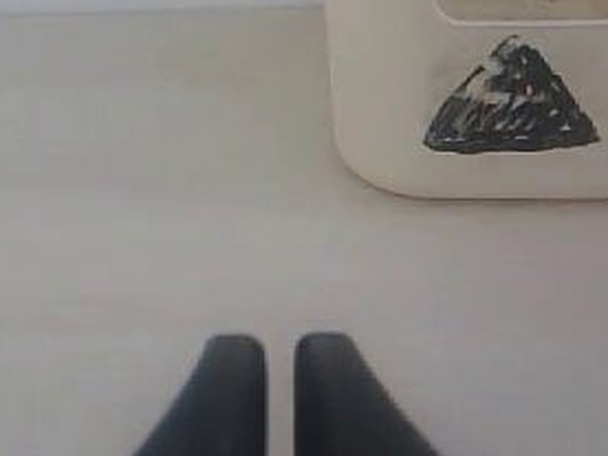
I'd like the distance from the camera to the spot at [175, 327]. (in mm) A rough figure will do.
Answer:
In this image, the depth of the spot at [175, 327] is roughly 424 mm.
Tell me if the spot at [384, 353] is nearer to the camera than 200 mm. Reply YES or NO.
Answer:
NO
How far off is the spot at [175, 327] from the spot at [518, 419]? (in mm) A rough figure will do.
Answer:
From the spot at [518, 419] to the spot at [175, 327] it is 134 mm.
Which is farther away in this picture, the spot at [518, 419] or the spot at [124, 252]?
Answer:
Of the spot at [518, 419] and the spot at [124, 252], the camera is farther from the spot at [124, 252].
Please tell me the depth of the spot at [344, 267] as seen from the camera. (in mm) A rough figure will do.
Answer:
Measured from the camera, the spot at [344, 267] is 455 mm away.
